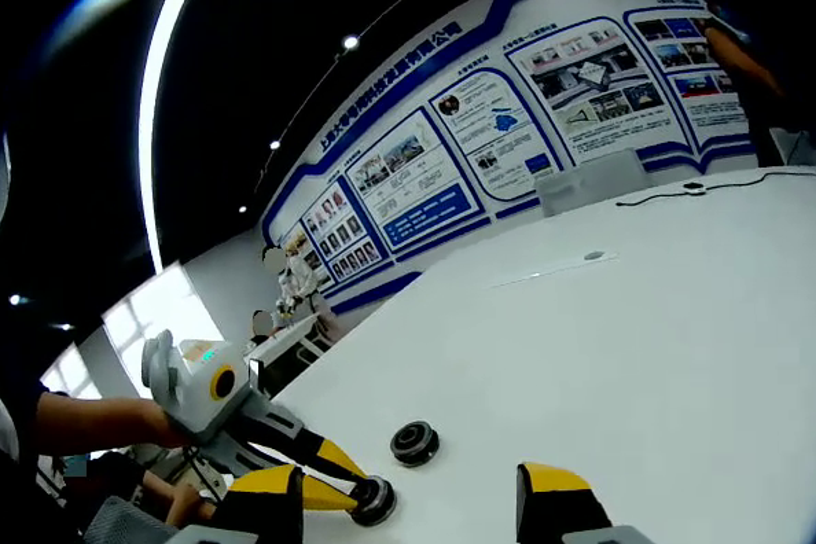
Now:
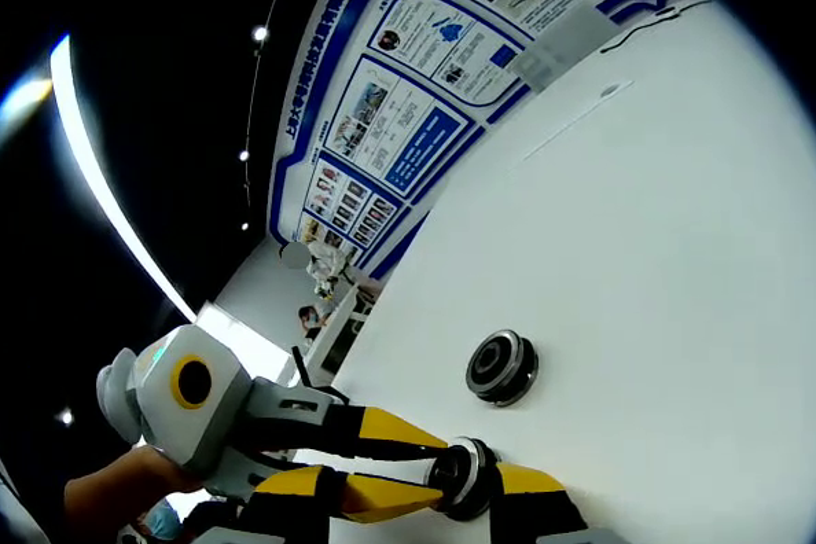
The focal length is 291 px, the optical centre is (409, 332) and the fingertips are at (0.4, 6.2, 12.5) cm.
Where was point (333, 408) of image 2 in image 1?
[303, 431]
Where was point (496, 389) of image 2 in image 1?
[407, 455]
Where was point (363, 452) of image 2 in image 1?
[313, 464]
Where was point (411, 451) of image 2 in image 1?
[345, 474]
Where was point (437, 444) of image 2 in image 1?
[361, 475]
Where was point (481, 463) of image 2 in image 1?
[384, 495]
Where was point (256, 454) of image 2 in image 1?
[243, 441]
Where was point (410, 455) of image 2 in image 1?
[342, 476]
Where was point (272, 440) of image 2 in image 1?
[257, 436]
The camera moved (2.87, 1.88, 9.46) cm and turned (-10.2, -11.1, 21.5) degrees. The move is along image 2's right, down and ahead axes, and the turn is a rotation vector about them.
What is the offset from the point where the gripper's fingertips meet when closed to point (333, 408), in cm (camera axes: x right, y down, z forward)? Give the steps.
Same point in image 1: (303, 431)
Lens distortion: small
With the camera's turn undone = (303, 431) rotated by (10.2, 11.1, -21.5) degrees = (396, 393)
Parallax in x = 396 − 333 = 63 px
Pixels from centre = 396 − 409 = -13 px
Depth = (focal length × move right − pixels from centre × move ahead) / parallax = (291 × 2.87 − (-13) × 9.46) / 63 = (835.17 − (-122.98)) / 63 = 958.15 / 63 = 15.2 cm
Right of the camera ≈ -4.2 cm
Down from the camera ≈ 4.2 cm
Offset = (right, down, depth) − fingertips = (-4.2, 4.2, 15.2) − (0.4, 6.2, 12.5) = (-4.6, -2.0, 2.7) cm
Between the fingers? no
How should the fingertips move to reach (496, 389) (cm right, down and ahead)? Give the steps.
Same point in image 1: (407, 455)
Lens distortion: small
With the camera's turn undone = (407, 455) rotated by (10.2, 11.1, -21.5) degrees = (496, 384)
Parallax in y = 384 − 389 = -5 px, too small to triangulate
Depth by eye ≈ 14.7 cm
Right of the camera ≈ 4.6 cm
Down from the camera ≈ 3.0 cm
Offset = (right, down, depth) − fingertips = (4.6, 3.0, 14.7) − (0.4, 6.2, 12.5) = (4.2, -3.2, 2.2) cm
Between the fingers? no
